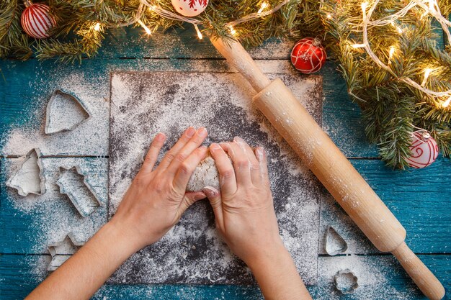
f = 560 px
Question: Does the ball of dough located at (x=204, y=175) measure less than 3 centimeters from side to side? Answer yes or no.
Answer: no

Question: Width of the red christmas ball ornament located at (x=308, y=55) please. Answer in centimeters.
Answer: 5

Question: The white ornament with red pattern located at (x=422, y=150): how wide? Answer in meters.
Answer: 0.05

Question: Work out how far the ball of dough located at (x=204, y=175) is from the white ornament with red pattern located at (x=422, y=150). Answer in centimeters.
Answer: 29

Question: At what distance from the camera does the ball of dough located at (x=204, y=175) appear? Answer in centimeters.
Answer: 75

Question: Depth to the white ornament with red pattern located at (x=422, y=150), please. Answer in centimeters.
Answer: 74

